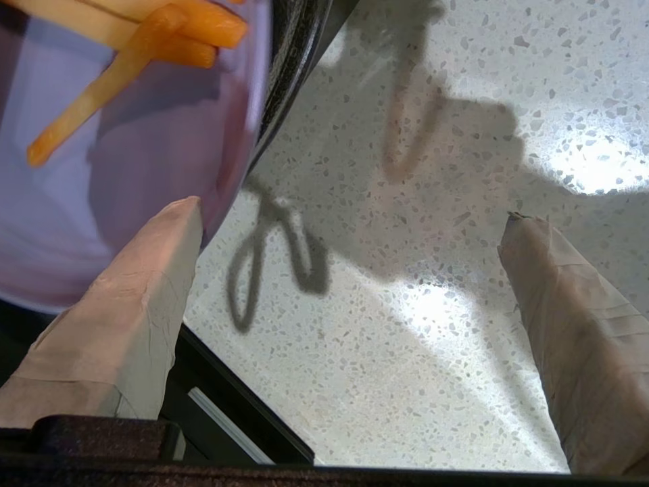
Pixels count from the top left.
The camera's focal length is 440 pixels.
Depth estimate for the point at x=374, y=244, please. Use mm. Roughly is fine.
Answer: 207 mm.
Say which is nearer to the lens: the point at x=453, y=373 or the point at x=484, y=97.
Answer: The point at x=484, y=97.
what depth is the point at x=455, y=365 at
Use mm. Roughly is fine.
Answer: 215 mm.
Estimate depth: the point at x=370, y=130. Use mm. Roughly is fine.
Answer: 191 mm.
